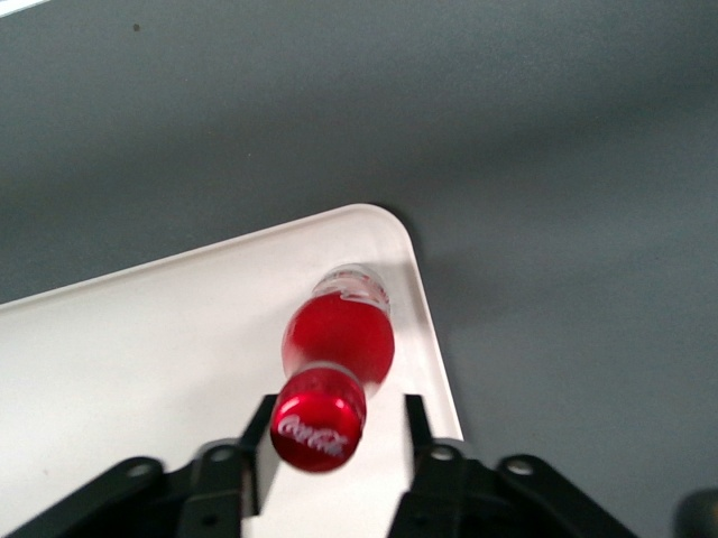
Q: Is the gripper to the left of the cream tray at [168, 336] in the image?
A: no
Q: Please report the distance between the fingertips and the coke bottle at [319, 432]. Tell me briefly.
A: Around 1.2 inches, I'd say.
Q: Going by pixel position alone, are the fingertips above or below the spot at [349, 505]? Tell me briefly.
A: The fingertips appear above the spot at [349, 505] in the frame.
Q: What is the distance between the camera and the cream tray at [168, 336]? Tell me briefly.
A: About 11.9 inches from the camera.
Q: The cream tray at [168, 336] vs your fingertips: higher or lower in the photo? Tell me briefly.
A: In the photo, the cream tray at [168, 336] appears higher than the fingertips.
